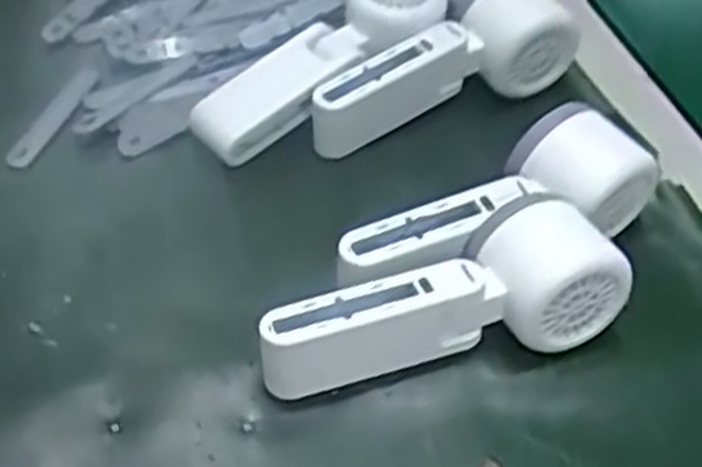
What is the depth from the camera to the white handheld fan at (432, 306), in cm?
42.6
